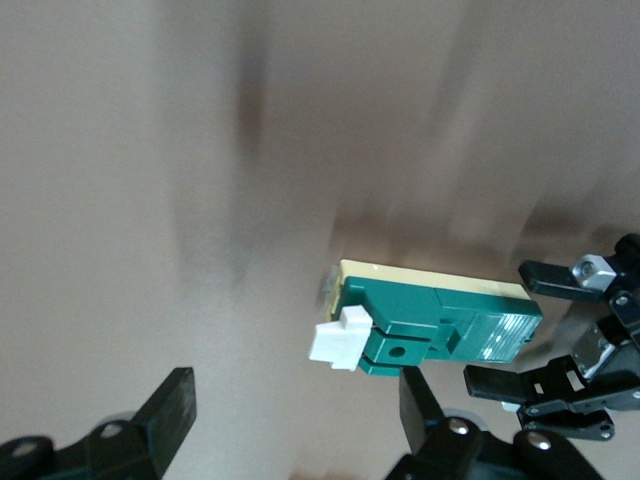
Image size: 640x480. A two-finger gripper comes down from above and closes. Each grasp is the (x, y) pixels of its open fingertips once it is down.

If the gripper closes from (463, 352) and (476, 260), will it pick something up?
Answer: Yes

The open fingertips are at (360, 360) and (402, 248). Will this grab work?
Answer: Yes

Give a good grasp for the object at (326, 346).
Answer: [[427, 362], [475, 260]]

